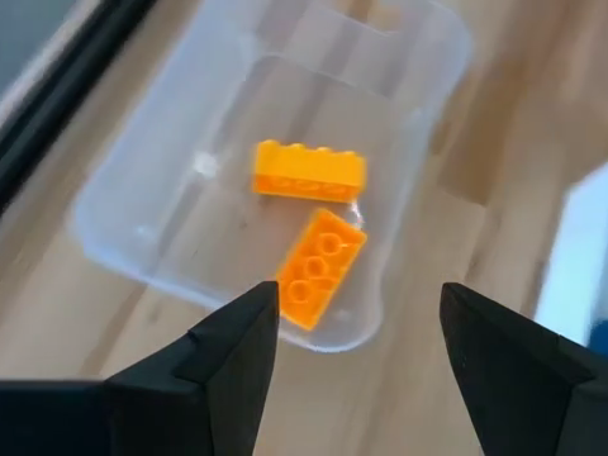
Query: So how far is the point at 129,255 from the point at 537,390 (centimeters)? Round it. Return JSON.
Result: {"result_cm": 24}
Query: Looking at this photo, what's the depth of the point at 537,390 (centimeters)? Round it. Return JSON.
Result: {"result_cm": 7}
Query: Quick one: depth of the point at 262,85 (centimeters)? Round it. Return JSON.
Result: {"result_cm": 29}
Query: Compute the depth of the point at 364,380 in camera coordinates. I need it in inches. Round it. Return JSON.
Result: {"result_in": 10}
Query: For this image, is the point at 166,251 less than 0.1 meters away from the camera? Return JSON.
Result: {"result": false}
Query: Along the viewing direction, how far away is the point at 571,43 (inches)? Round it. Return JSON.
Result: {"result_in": 13}
